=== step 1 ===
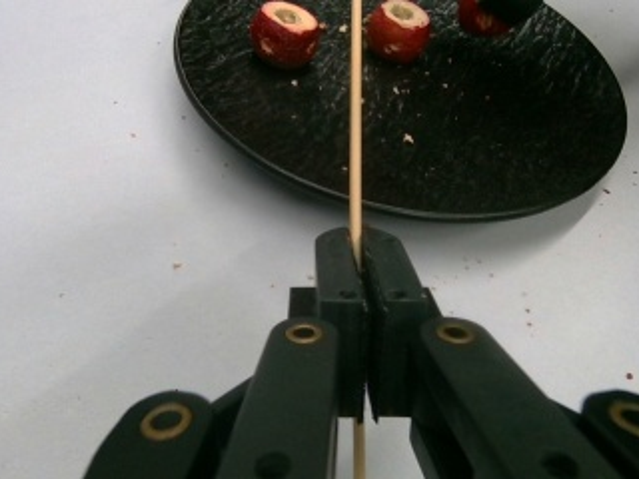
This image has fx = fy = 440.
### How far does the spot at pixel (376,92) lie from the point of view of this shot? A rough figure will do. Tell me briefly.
Approximately 8 in.

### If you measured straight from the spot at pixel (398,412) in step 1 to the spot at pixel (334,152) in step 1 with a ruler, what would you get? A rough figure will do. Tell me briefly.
Estimated: 4 in.

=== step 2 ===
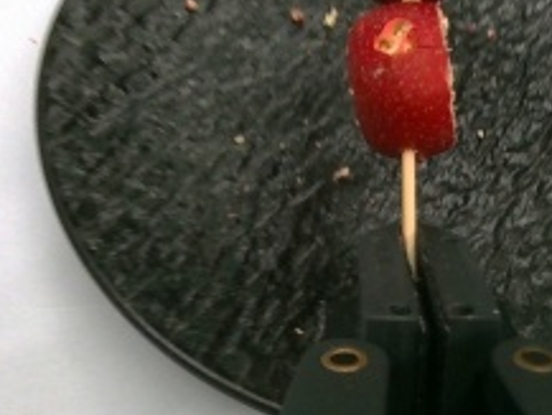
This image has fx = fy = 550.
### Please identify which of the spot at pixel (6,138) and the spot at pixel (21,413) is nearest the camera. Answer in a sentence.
The spot at pixel (21,413) is in front.

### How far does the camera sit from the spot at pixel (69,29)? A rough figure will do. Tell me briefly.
About 7 in from the camera.

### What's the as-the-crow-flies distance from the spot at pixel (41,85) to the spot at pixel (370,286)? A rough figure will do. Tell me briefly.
Approximately 4 in.

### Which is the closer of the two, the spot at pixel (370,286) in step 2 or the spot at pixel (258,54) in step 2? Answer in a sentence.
The spot at pixel (370,286) in step 2 sits closer.

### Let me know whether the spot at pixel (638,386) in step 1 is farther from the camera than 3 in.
Yes

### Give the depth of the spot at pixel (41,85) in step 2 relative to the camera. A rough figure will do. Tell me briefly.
Close to 6 in.

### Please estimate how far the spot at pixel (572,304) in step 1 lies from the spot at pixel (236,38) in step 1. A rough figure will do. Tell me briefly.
Best guess: 7 in.

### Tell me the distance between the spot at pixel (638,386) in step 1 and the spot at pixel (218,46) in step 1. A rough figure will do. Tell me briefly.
Approximately 8 in.

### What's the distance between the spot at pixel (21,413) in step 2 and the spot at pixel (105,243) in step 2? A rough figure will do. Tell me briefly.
Just about 2 in.

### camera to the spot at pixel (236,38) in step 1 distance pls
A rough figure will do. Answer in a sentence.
The depth is 8 in.

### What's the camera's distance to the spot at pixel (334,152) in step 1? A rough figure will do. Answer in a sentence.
It's roughly 7 in from the lens.

